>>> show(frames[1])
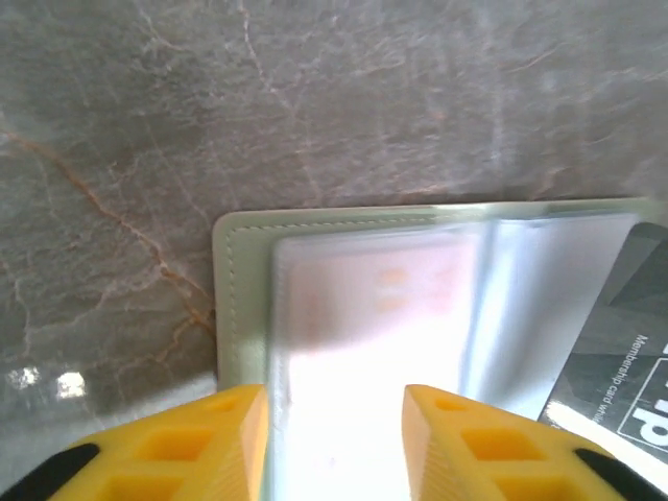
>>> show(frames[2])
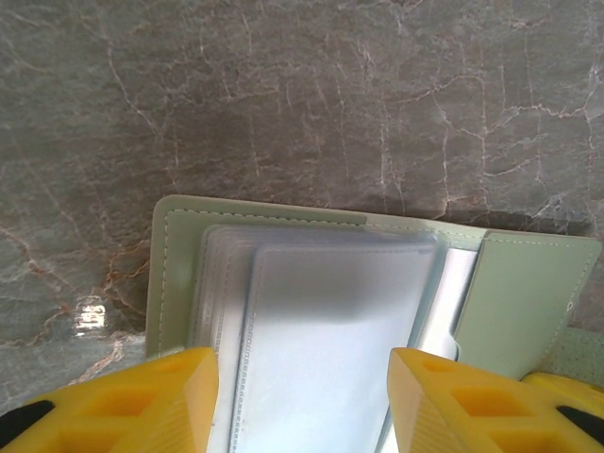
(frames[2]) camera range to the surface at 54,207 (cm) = 8.6
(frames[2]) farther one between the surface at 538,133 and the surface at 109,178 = surface at 538,133
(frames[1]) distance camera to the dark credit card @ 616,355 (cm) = 14.0
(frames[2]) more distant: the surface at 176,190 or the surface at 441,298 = surface at 441,298
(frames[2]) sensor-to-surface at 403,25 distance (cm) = 9.6
